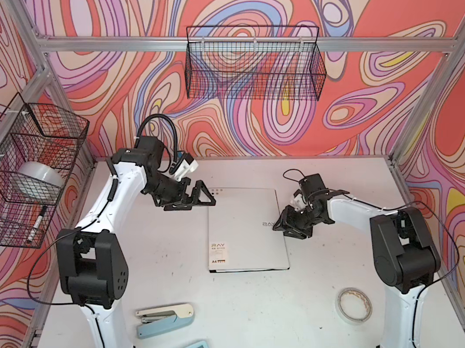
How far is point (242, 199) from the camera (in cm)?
110.2
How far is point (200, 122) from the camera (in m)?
1.154
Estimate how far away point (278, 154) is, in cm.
127.4
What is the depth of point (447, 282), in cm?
96.8
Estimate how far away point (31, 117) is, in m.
0.854
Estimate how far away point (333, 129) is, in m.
1.186
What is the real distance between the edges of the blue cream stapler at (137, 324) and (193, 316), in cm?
14.5
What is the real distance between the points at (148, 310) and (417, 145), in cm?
105.9
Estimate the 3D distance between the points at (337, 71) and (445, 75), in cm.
33.0
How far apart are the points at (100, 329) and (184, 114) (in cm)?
76.6
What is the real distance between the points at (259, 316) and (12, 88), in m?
0.887
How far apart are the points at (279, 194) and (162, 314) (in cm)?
55.3
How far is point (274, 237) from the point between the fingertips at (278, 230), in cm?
2.4
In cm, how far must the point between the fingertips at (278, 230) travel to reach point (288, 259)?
10.1
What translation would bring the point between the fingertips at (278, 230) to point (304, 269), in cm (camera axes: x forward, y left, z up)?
-7.1, -6.6, -10.7
